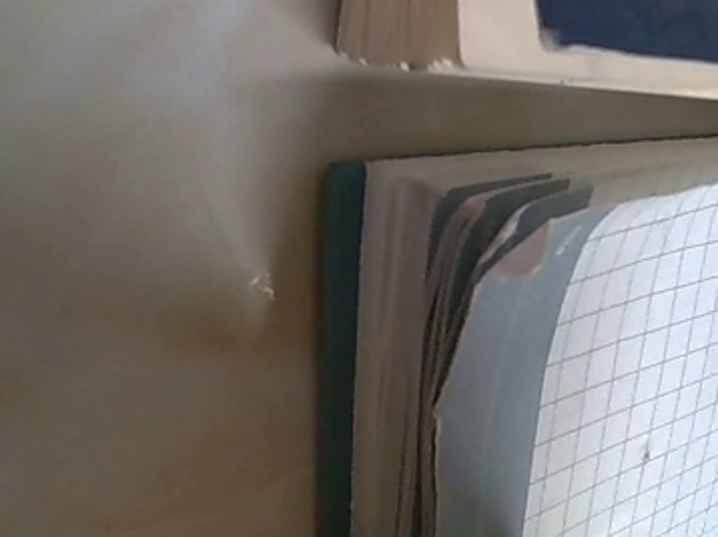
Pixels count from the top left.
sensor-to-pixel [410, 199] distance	7 centimeters.
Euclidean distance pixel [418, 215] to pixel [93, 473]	4 centimeters.
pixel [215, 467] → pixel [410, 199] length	3 centimeters.
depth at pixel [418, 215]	7 centimeters.
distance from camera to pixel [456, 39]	6 centimeters.
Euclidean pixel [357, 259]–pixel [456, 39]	3 centimeters.
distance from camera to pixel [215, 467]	8 centimeters.
